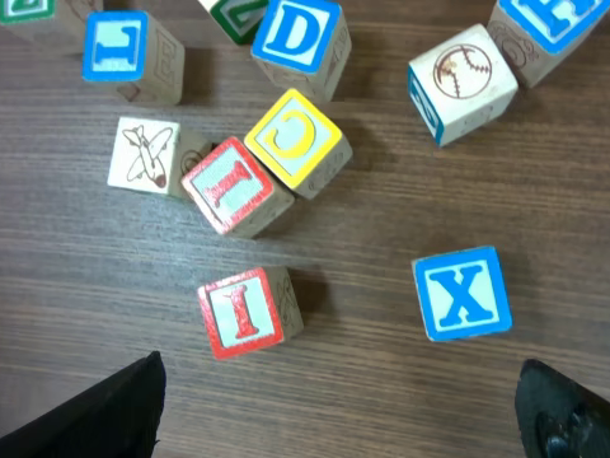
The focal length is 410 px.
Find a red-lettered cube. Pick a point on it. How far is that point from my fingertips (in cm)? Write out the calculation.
Where the fingertips would meet: pixel (339, 379), depth ~ 9.5 cm
Red-lettered cube: pixel (249, 307), depth ~ 15.7 cm
Forward = object depth - fingertip depth = 15.7 - 9.5 = 6.2 cm
Right of the fingertips ~ -3.4 cm
Down from the fingertips ~ -0.5 cm
Straight-line distance = sqrt(forward**2 + right**2 + down**2) = sqrt(6.2**2 + (-3.4)**2 + (-0.5)**2) = 7.1 cm
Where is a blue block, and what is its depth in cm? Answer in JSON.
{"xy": [113, 59], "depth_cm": 17.3}
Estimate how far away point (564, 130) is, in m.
0.170
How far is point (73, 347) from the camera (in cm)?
20.1
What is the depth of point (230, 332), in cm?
15.7
